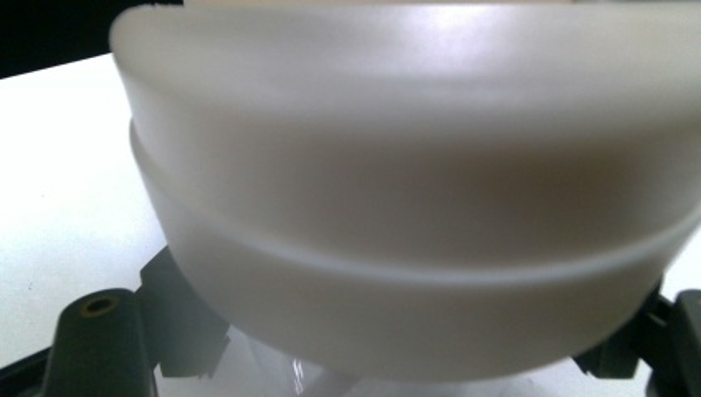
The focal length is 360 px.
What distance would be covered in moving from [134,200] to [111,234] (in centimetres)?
2.6

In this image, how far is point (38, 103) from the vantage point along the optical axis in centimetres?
28.3

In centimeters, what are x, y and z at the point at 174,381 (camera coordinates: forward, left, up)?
(10.9, 5.4, -5.6)

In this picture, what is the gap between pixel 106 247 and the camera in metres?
0.170

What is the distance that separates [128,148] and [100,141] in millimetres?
25

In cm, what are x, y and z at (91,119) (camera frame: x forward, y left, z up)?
(26.5, 19.2, 5.8)

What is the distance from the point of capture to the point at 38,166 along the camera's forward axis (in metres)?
0.218

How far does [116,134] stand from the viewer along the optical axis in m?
0.250

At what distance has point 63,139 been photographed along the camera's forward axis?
24.3cm

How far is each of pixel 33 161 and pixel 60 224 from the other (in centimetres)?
7.5

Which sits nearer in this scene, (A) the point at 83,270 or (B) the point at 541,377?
(B) the point at 541,377

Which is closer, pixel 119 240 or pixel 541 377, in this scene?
pixel 541 377

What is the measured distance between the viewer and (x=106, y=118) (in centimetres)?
26.8

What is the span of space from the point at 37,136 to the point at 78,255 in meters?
0.139

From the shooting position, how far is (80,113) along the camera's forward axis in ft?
0.895

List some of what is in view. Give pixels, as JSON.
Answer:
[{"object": "whitish rounded container", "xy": [397, 205]}]

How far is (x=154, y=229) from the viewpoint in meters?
0.181
